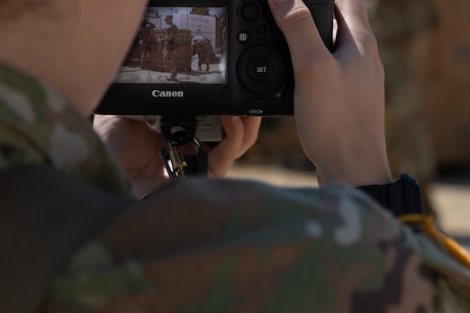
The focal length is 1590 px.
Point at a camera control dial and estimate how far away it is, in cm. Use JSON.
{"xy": [261, 69], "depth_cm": 102.3}
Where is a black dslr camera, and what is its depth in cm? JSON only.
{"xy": [213, 35], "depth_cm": 103.7}
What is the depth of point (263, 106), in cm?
102.6
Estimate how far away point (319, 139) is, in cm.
93.3
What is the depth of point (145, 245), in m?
0.823
